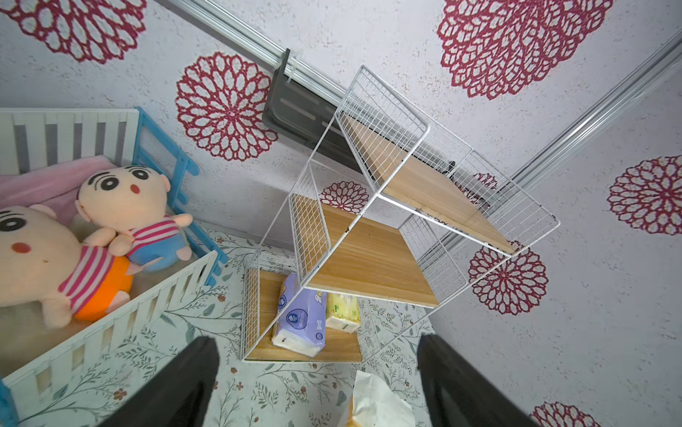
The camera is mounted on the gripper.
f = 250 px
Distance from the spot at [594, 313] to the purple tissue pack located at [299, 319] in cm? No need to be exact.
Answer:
69
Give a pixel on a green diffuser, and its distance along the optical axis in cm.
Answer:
Green diffuser not visible.
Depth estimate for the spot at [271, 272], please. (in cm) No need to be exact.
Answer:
61
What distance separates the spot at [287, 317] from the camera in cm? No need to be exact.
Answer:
50
